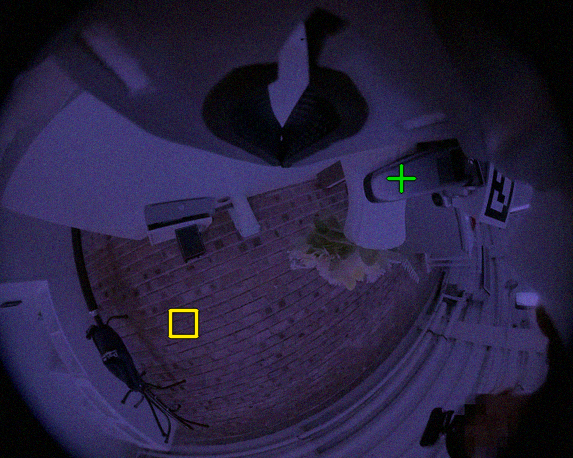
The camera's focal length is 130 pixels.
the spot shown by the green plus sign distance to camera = 7.2 cm.
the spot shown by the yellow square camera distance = 51.4 cm.
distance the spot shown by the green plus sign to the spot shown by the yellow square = 90.0 cm.
